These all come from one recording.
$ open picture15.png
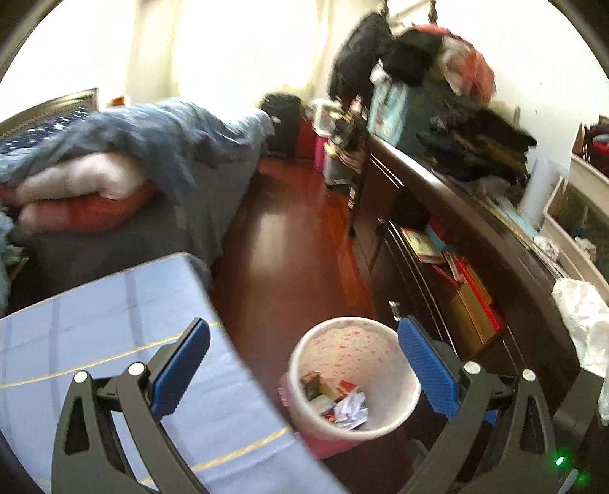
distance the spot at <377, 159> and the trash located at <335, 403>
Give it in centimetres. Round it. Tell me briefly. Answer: Approximately 103 cm.
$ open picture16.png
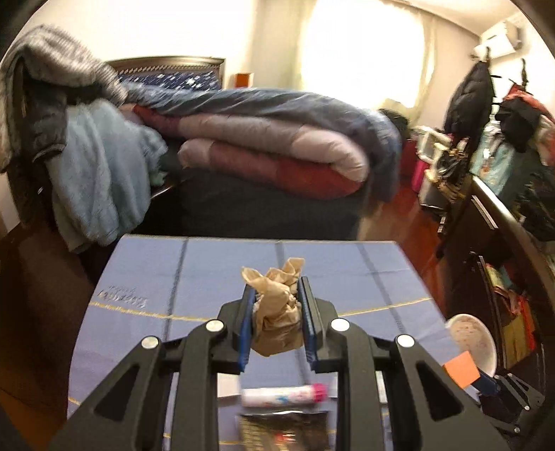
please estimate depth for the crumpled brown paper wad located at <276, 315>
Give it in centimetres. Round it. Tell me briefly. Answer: Its depth is about 9 cm.
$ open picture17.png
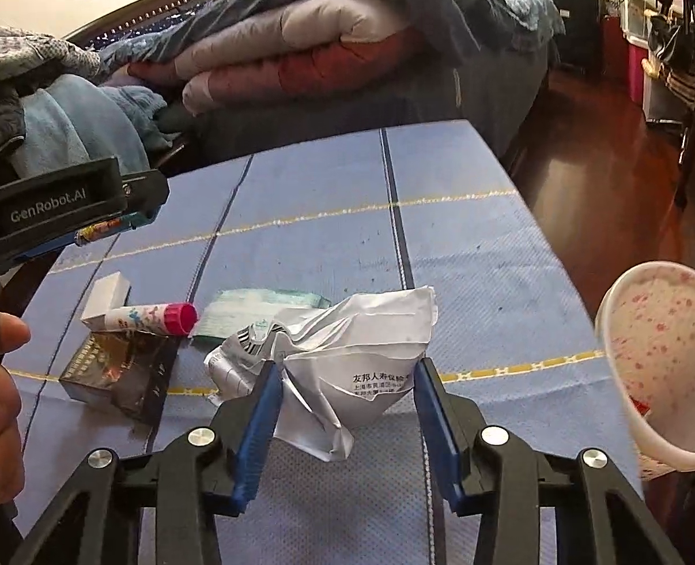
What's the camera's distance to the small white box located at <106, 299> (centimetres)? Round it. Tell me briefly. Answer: 26 cm from the camera.
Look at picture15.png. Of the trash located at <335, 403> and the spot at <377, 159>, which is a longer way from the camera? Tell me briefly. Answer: Farther: the spot at <377, 159>
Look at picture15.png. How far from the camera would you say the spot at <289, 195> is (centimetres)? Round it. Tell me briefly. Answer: Around 179 cm.
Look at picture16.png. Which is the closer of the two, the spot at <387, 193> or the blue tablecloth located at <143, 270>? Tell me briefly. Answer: That would be the blue tablecloth located at <143, 270>.
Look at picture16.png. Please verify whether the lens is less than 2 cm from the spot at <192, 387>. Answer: no
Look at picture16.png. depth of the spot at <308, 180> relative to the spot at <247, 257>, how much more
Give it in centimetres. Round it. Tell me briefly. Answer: 14 cm behind.
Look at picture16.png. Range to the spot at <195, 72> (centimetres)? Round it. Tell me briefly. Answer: Close to 192 cm.
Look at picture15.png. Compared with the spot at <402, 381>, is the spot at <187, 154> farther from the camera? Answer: yes
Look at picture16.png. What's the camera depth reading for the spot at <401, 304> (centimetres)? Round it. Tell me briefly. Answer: Estimated at 31 cm.
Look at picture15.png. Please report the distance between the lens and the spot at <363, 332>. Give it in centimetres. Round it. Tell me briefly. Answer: 43 cm.
